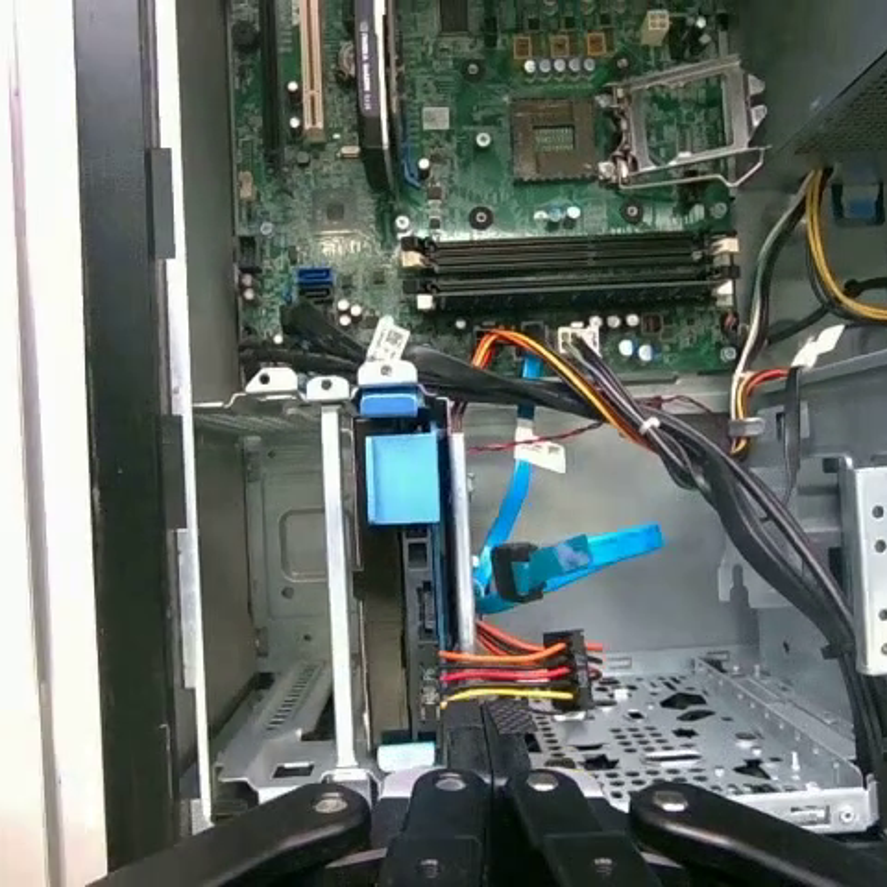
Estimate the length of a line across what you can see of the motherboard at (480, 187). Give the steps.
Physical size ≈ 24.2 cm
Opposite edges: (237, 187), (732, 187)
Size in pixels = 732 - 237 = 495 px
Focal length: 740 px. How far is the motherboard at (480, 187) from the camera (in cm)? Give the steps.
Depth = focal length * physical size / size in pixels = 740 * 24.2 / 495 = 36.2 cm
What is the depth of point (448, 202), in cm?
36.1
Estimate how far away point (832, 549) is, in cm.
36.2
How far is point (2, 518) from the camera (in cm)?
37.1
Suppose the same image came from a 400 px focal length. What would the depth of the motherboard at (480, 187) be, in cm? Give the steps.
Depth = focal length * physical size / size in pixels = 400 * 24.2 / 495 = 19.6 cm
